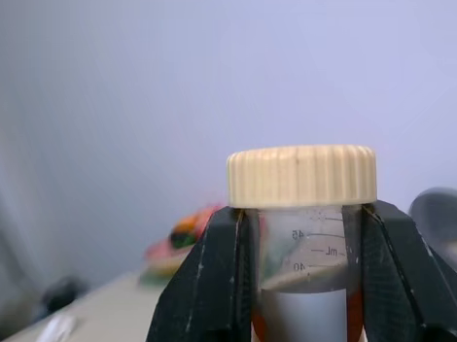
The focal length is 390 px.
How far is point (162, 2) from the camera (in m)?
0.77
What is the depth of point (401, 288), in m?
0.06
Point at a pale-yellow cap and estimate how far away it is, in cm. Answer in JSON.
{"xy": [301, 176], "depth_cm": 7.7}
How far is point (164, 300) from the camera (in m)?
0.06
